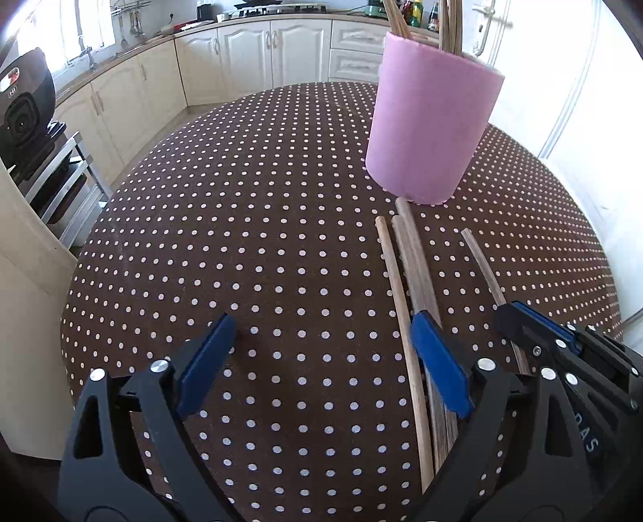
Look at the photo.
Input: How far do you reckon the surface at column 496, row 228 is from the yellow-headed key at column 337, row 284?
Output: can't see any yellow-headed key
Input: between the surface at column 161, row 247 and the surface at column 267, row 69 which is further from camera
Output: the surface at column 267, row 69
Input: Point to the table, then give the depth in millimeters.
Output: column 261, row 241, 148 mm
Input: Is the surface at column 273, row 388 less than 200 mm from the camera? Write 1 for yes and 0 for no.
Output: 1
